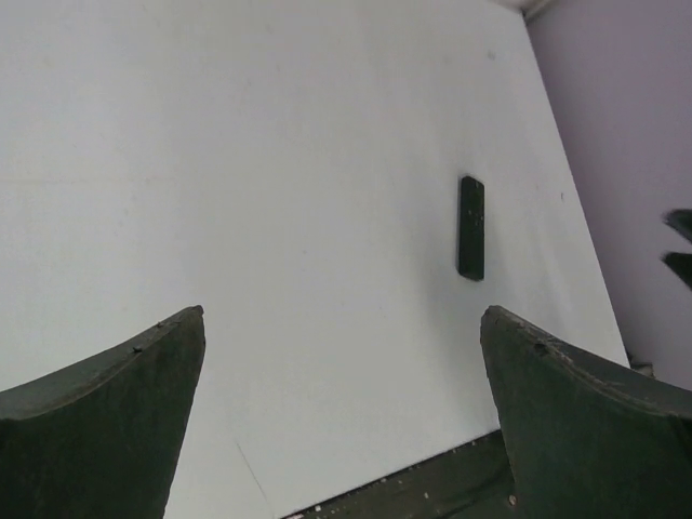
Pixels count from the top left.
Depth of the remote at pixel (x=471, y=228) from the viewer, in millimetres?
632 mm
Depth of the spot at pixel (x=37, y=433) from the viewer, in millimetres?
69 mm
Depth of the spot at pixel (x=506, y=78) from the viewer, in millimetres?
802 mm
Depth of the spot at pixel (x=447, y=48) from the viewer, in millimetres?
727 mm
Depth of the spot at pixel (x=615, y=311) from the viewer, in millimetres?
854 mm
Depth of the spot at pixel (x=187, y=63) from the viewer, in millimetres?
465 mm
